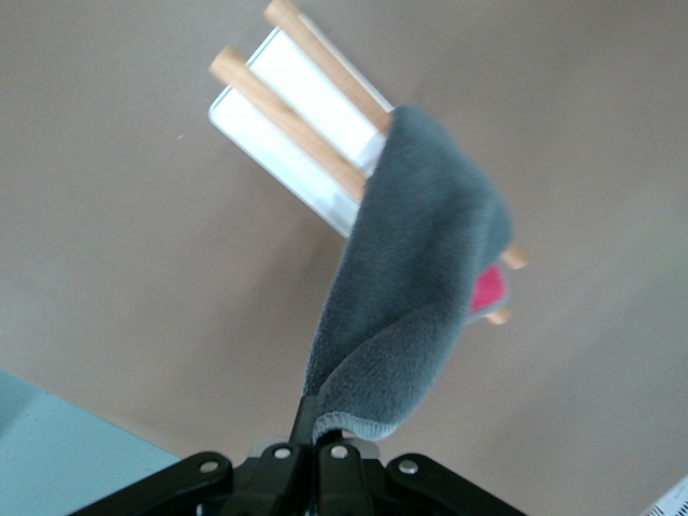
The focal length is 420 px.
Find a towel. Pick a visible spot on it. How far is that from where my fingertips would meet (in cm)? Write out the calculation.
Where the fingertips would meet: pixel (321, 420), depth ≈ 16.4 cm
Towel: pixel (433, 225), depth ≈ 19.5 cm
Forward = object depth − fingertip depth = 19.5 − 16.4 = 3.1 cm
Right of the fingertips ≈ 5.1 cm
Down from the fingertips ≈ -8.0 cm
Distance = √(forward² + right² + down²) = √(3.1² + 5.1² + (-8.0)²) = 10.0 cm
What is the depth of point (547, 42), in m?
0.356
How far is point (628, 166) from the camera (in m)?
0.410
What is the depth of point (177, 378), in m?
0.395
